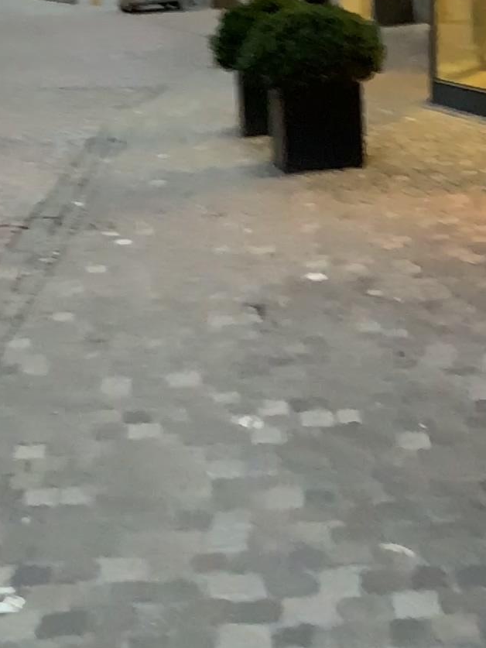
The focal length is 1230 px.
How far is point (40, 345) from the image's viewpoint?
4231mm

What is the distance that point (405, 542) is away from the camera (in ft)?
8.91

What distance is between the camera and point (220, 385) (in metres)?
3.75

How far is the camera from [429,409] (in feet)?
11.4

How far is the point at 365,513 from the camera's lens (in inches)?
113

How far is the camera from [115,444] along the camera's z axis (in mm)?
3353

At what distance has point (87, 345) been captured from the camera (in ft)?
13.8
